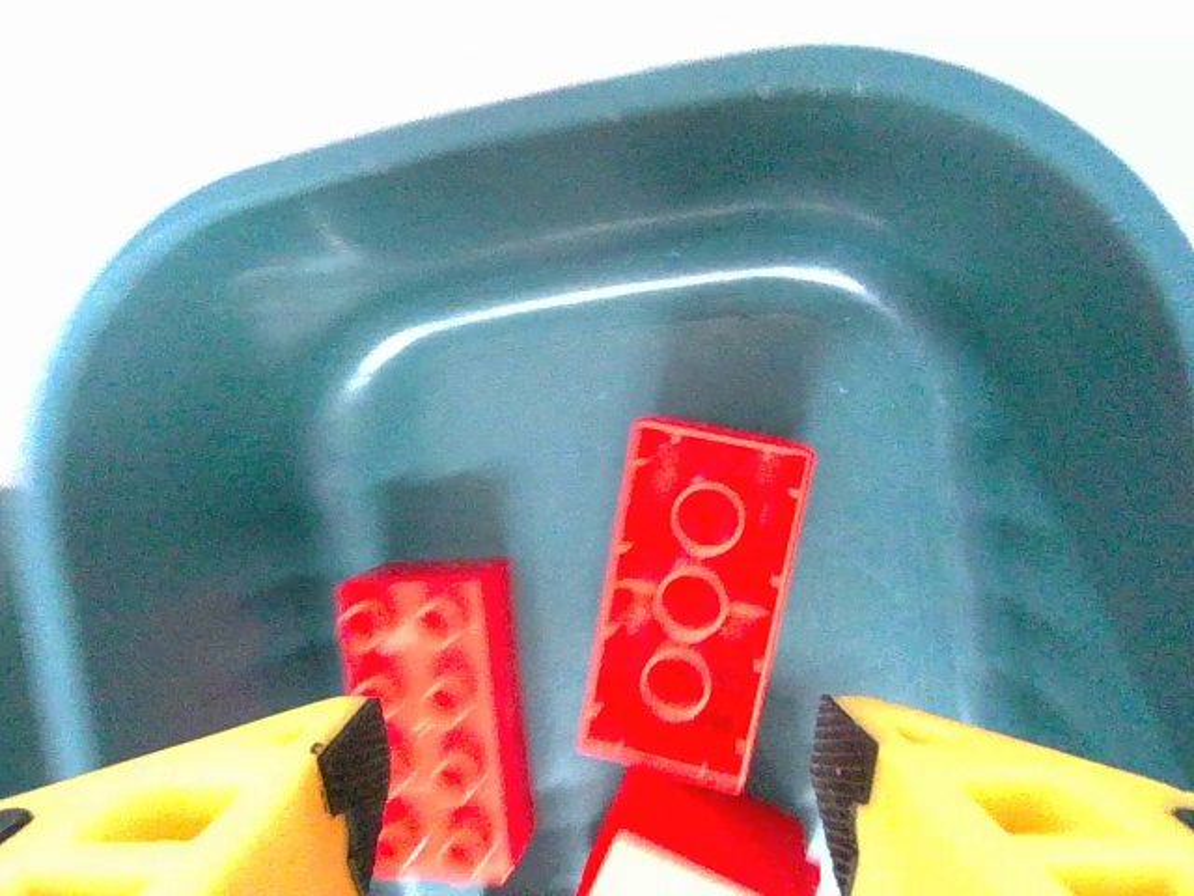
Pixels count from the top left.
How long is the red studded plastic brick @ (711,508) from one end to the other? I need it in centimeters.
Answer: 6.4 cm.
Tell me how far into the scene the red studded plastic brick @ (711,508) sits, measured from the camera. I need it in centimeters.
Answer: 13.1 cm.
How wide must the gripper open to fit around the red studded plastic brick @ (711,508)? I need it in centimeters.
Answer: 3.2 cm.
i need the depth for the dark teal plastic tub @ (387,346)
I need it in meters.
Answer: 0.160 m.
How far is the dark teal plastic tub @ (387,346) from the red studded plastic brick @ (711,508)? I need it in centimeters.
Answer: 8.0 cm.
